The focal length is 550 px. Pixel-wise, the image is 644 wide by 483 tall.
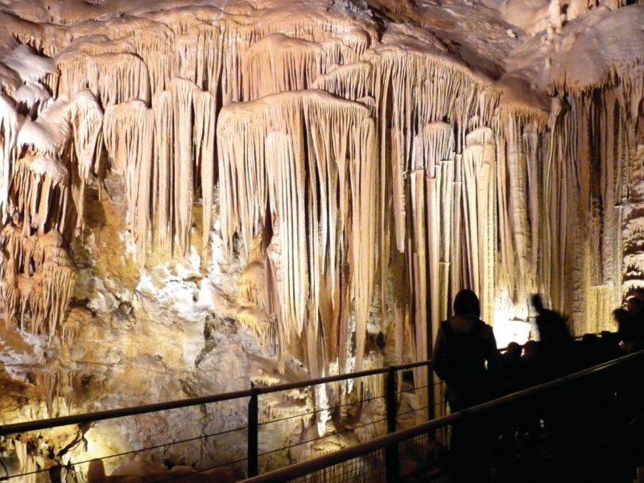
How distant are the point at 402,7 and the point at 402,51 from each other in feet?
4.16

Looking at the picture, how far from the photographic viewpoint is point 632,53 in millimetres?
5278

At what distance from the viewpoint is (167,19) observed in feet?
17.5

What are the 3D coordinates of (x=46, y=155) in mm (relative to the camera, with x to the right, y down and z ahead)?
(-2875, -894, 5780)

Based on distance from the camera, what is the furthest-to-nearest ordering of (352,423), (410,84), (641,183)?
(352,423) → (641,183) → (410,84)

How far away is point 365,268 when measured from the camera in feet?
18.2

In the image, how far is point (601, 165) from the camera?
244 inches

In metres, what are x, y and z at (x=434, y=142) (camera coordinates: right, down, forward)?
(1.16, -1.03, 5.66)

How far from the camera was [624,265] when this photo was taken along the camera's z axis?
6245 millimetres

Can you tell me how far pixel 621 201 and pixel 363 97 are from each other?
3525mm

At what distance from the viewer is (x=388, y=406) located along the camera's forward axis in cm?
388

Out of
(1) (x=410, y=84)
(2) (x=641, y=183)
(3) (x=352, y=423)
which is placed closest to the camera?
(1) (x=410, y=84)

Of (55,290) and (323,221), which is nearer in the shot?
(323,221)

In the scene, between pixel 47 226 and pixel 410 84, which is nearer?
pixel 410 84

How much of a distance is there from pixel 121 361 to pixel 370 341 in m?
3.63

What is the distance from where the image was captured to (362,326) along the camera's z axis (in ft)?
19.0

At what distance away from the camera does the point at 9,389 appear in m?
7.62

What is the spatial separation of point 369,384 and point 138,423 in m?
3.44

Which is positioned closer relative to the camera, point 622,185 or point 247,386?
point 622,185

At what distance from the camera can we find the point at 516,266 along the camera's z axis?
5.76m

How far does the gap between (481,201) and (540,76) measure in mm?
1515

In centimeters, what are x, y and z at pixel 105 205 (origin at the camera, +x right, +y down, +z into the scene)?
(-294, -49, 754)

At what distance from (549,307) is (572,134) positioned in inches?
75.6
